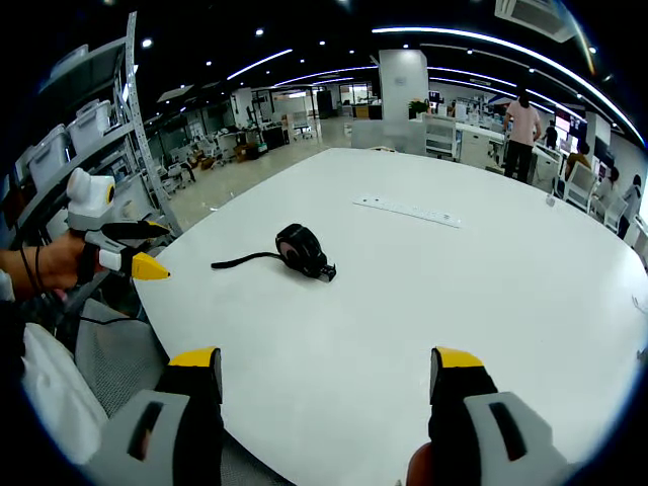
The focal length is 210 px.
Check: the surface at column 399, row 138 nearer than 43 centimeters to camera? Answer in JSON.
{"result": false}
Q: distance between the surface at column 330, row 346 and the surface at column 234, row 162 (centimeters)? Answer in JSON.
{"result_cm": 532.4}
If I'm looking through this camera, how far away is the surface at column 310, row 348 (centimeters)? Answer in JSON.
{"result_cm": 28.3}
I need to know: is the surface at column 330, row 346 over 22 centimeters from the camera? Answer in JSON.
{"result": true}
